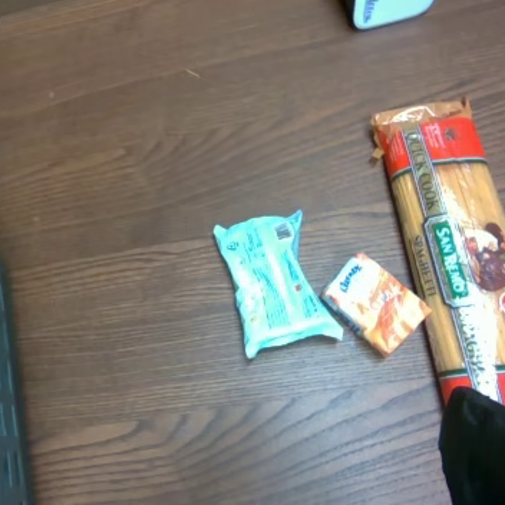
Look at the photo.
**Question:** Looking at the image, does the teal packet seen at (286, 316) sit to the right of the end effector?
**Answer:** yep

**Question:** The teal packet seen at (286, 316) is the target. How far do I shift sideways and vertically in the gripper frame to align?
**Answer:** right 3.3in and down 6.0in

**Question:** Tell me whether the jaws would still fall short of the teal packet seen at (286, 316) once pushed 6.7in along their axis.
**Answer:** yep

